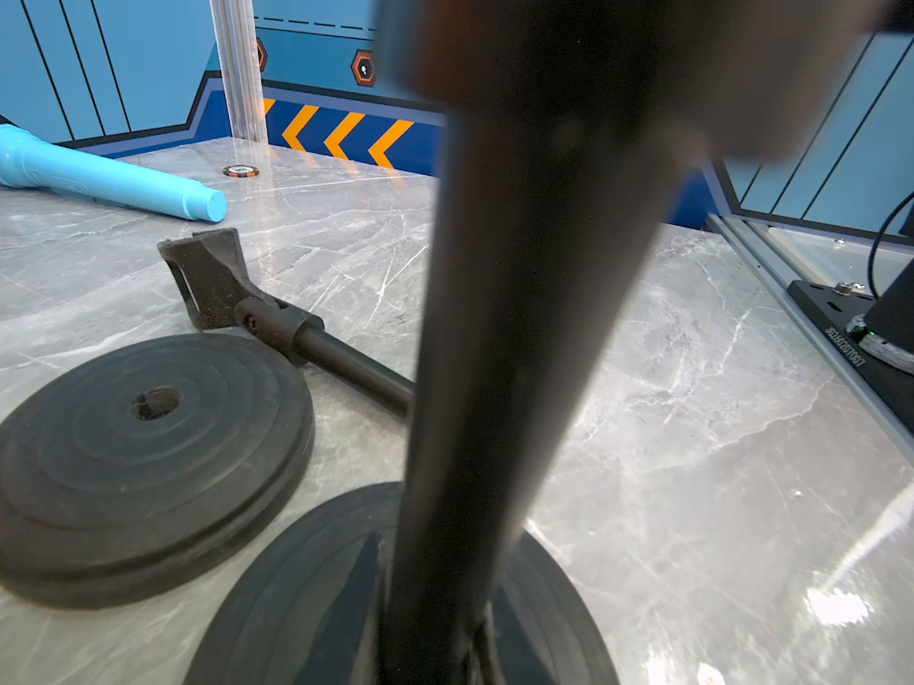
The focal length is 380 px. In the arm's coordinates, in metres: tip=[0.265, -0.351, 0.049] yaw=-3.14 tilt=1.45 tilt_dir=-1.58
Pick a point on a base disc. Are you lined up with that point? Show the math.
Base disc: pixel (146, 462)
Where the gripper would land if lowered straight down: (413, 628)
Error right in the picture: about -0.093 m
Error up in the picture: about 0.033 m
Picture right, in the arm's axes = (cos(yaw), sin(yaw)) = (cos(-3.14), sin(-3.14)) = (-1.000, -0.002)
Picture up, in the arm's axes = (-sin(yaw), cos(yaw)) = (0.002, -1.000)
Move = error right * picture right + error up * picture up = -0.093 * (-1.000, -0.002) + 0.033 * (0.002, -1.000) = (0.093, -0.033) m
Goal = tip + move = (0.265, -0.351) + (0.093, -0.033) = (0.358, -0.384) m
Distance to move = sqrt(0.093^2 + (-0.033)^2) = 0.099 m
Lined up (within 0.02 m)? 0.099 >= 0.02, so no
